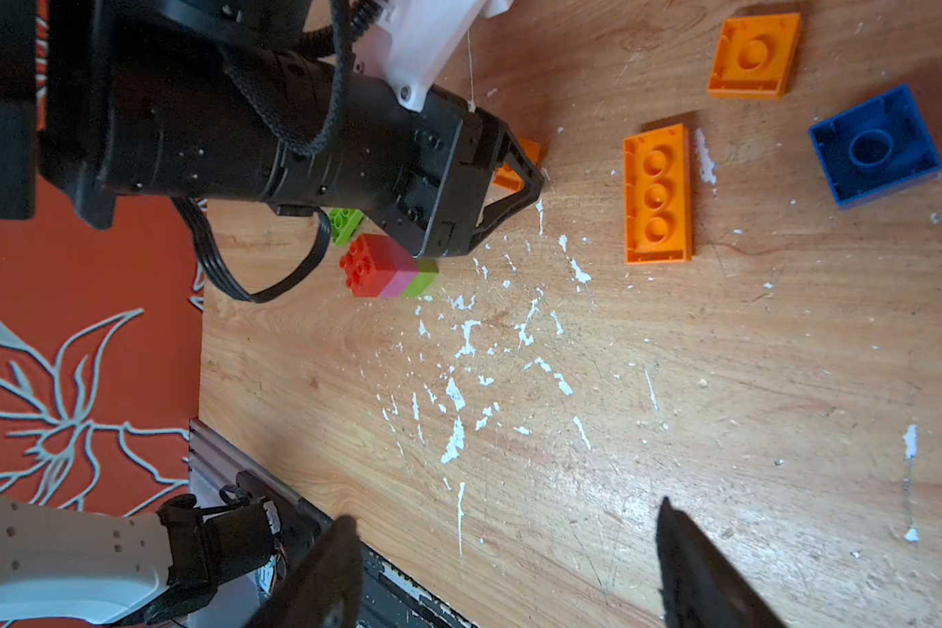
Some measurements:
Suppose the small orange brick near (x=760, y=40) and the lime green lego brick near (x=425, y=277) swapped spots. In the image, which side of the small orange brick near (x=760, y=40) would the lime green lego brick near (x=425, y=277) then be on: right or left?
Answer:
Right.
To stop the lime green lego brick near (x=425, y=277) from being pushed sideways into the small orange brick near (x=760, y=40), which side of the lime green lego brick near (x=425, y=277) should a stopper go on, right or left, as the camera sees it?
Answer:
Right.
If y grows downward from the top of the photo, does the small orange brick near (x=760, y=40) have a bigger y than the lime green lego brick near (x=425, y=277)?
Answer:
No.
